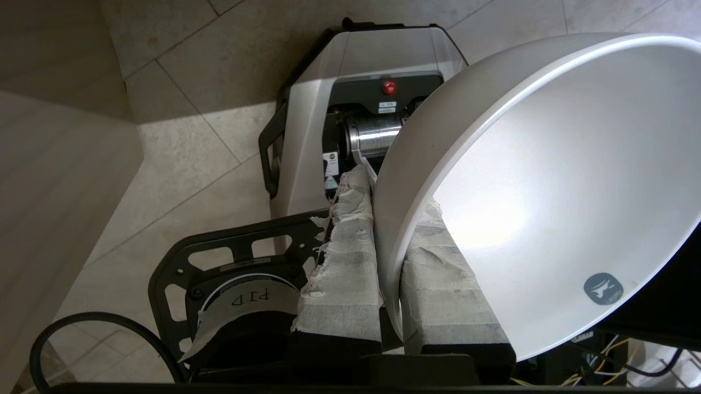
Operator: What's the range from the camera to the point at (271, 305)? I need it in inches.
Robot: 9.8 in
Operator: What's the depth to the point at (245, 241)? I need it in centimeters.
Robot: 30.3 cm
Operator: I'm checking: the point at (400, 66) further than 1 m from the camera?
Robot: No
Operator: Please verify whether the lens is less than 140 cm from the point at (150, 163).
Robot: Yes
